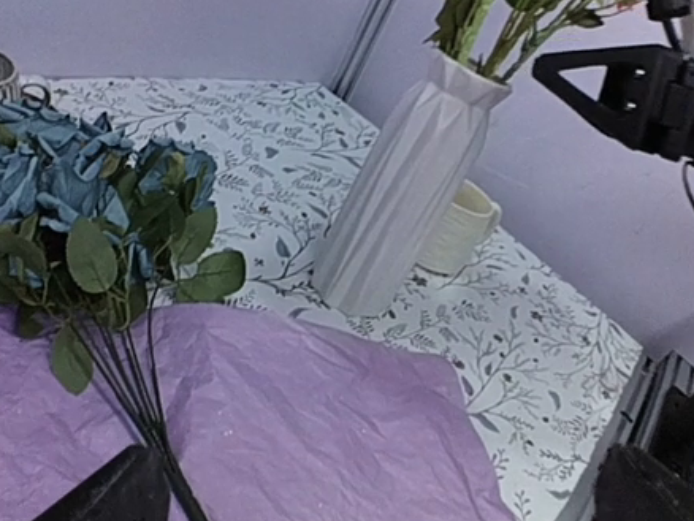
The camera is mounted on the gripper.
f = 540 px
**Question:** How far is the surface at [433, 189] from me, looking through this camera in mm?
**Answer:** 413 millimetres

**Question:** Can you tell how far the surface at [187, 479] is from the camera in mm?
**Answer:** 290 millimetres

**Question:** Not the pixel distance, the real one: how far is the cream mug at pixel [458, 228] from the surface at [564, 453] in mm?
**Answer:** 257 millimetres

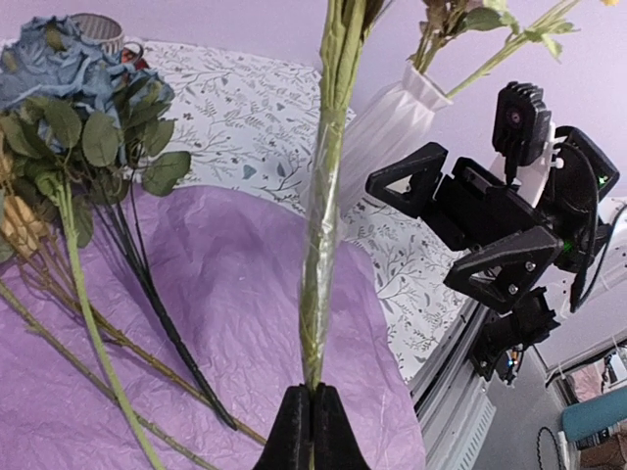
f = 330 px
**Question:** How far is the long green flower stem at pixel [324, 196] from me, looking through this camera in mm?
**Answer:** 88 millimetres

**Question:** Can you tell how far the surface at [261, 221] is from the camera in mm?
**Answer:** 362 millimetres

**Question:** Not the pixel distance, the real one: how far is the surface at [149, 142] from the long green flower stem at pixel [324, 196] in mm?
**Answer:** 304 millimetres

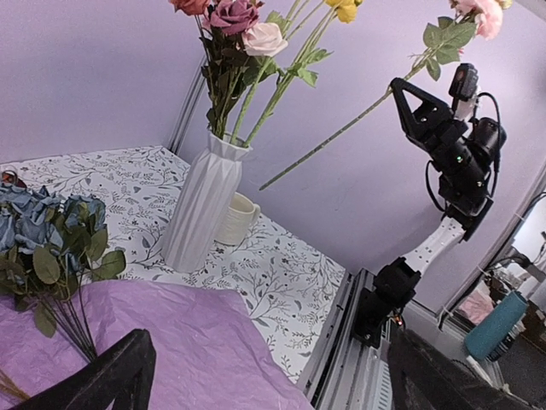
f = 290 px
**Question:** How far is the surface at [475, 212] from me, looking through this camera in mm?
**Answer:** 387 millimetres

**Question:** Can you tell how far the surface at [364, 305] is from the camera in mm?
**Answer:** 591 millimetres

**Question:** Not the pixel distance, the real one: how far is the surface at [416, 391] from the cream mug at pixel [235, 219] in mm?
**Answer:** 526 millimetres

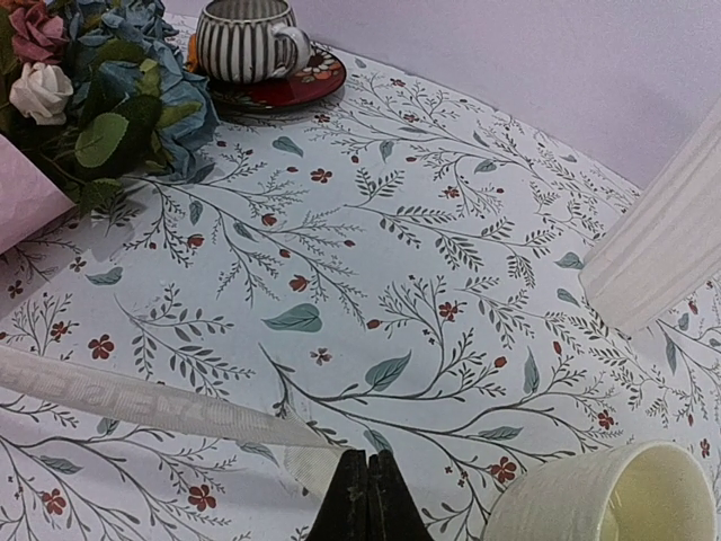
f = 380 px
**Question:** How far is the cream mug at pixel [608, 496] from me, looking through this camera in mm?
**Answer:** 106 millimetres

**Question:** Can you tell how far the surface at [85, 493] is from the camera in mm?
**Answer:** 139 millimetres

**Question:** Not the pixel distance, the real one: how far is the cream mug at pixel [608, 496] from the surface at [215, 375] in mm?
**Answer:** 195 millimetres

